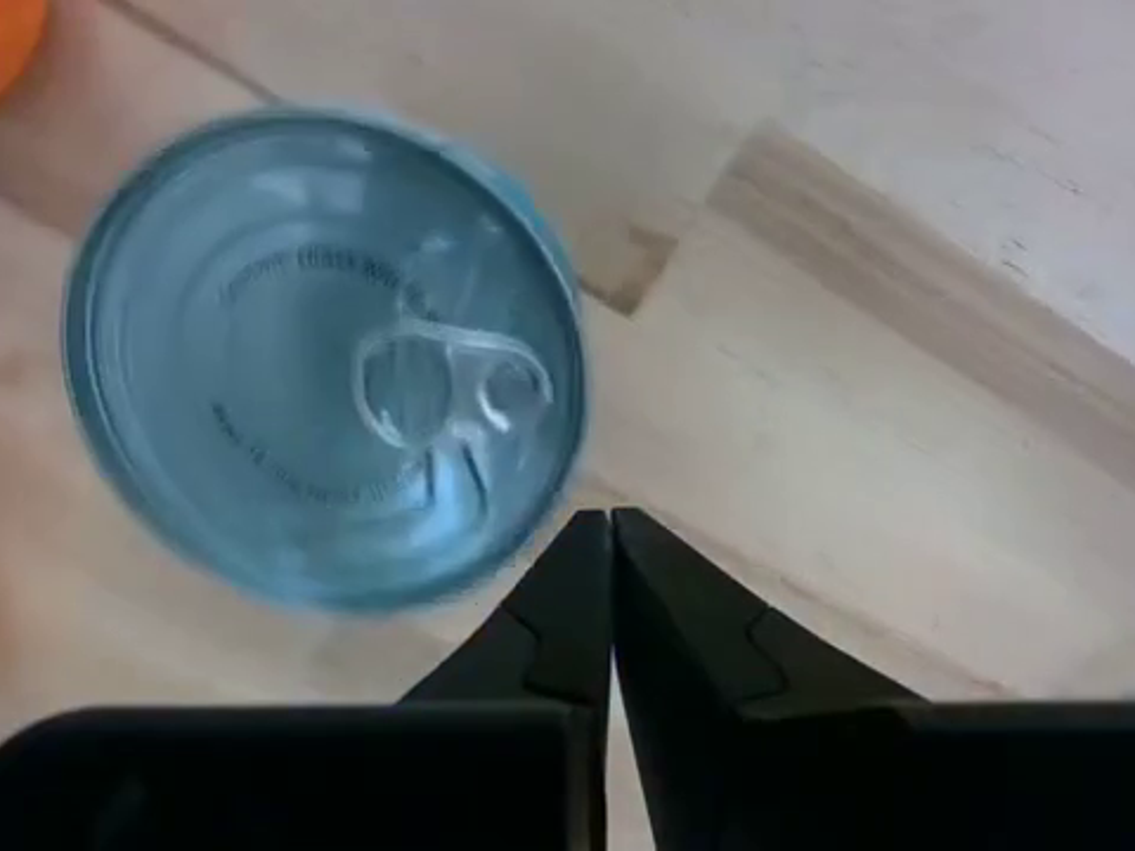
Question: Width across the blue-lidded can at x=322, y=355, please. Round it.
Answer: 8 cm or so.

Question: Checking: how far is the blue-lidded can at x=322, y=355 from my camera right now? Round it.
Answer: The camera is 12 cm from the blue-lidded can at x=322, y=355.

